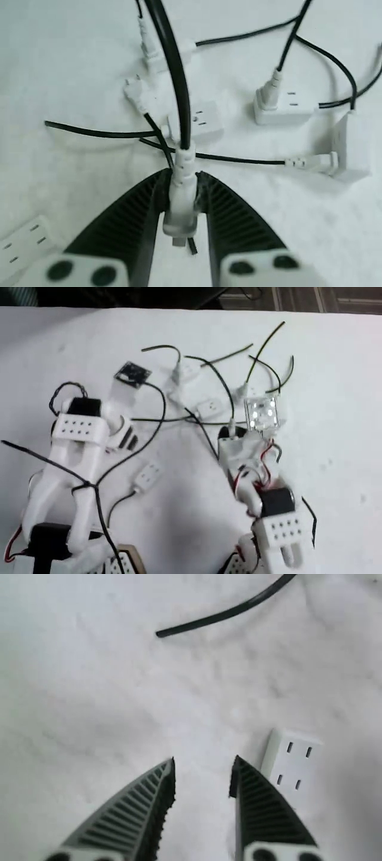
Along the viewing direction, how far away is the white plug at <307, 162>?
~21.3 centimeters
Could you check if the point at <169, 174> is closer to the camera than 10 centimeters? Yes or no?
no
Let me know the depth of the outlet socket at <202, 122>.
~23.2 centimeters
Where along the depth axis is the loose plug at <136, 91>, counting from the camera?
~26.6 centimeters
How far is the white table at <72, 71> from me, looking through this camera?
~29.7 centimeters
